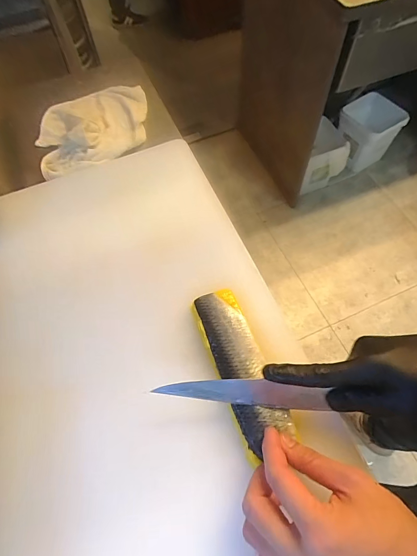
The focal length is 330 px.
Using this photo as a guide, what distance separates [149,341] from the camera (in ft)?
1.257

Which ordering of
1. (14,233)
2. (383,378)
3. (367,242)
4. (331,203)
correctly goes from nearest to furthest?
1. (383,378)
2. (14,233)
3. (367,242)
4. (331,203)

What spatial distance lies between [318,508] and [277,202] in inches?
61.26

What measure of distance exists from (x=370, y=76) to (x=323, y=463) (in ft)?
4.606

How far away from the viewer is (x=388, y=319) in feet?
4.596

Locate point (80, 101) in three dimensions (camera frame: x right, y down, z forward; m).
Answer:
(-0.224, -0.309, 0.577)

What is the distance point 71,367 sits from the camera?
36.5 cm

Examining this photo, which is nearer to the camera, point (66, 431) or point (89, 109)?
point (66, 431)

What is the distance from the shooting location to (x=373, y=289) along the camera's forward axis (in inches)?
56.57

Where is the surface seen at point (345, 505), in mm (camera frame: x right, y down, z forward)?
(95, 158, 227)

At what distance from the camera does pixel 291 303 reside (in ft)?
4.608

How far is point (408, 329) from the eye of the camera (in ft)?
4.573

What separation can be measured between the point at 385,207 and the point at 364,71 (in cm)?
65.9

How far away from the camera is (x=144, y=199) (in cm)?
47.7

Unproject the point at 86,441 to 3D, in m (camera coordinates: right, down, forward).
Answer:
(-0.122, 0.163, 0.328)

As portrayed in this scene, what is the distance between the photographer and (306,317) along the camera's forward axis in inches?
54.31

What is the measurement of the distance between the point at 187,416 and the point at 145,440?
0.048 metres

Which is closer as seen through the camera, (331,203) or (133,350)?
(133,350)

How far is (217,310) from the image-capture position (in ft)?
1.161

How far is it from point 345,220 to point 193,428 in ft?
5.013

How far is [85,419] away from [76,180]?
32.1 cm

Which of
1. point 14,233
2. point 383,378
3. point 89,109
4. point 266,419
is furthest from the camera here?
point 89,109

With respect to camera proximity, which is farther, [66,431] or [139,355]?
[139,355]
